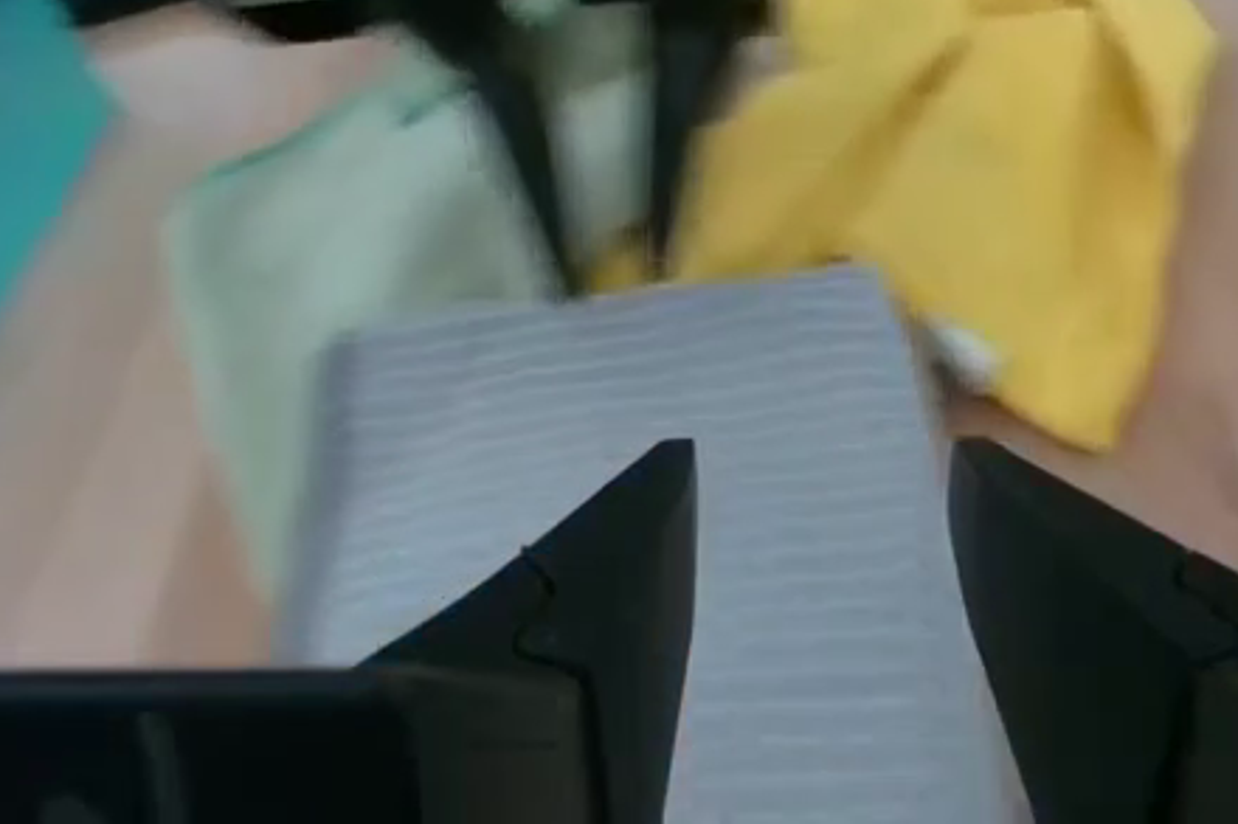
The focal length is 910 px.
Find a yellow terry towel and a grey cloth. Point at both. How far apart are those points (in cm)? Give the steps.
Yellow terry towel: pixel (958, 150), depth ≈ 26.5 cm
Grey cloth: pixel (496, 403), depth ≈ 24.1 cm
Gap in the image plane ≈ 14.7 cm
Depth gap = 26.5 − 24.1 = 2.4 cm
Distance = √(gap in the image plane² + depth gap²) = √(14.7² + 2.4²) = 14.9 cm
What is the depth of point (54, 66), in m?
0.43
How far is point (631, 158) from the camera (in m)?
0.31
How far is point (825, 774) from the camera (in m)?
0.18
